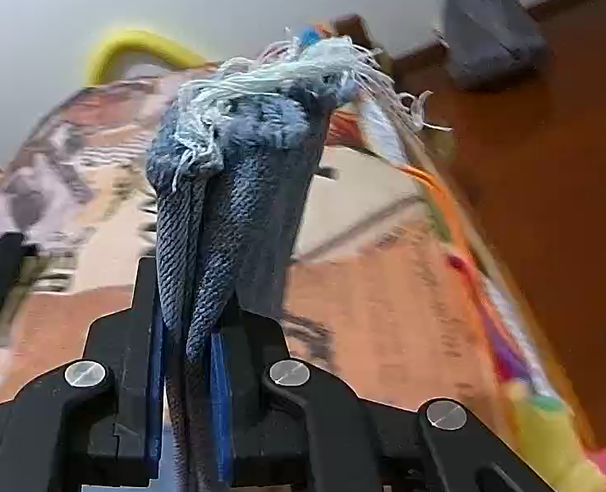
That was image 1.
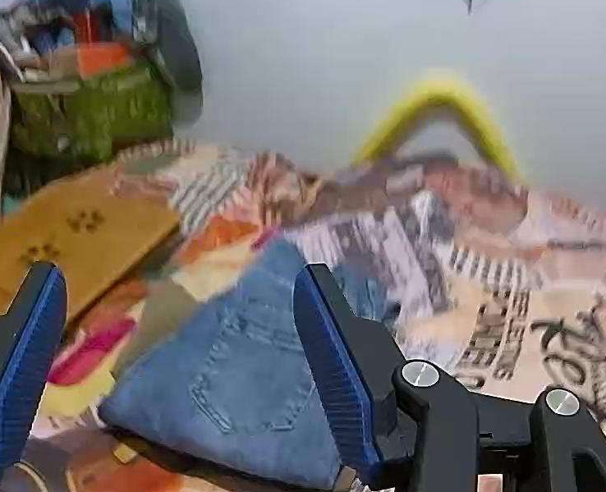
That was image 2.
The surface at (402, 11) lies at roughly one hundred forty-four centimetres from the camera.
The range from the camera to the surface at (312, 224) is eighty-four centimetres.
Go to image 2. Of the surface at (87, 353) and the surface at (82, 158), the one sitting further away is the surface at (82, 158).
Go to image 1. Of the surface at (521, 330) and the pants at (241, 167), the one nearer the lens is the pants at (241, 167).
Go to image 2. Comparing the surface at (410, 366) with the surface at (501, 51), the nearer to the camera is the surface at (410, 366).
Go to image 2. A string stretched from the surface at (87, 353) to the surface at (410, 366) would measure sixty centimetres.
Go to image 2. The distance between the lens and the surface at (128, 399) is forty-five centimetres.
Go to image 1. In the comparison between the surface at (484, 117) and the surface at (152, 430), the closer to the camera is the surface at (152, 430).
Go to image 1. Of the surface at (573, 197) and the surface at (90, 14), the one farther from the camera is the surface at (90, 14).
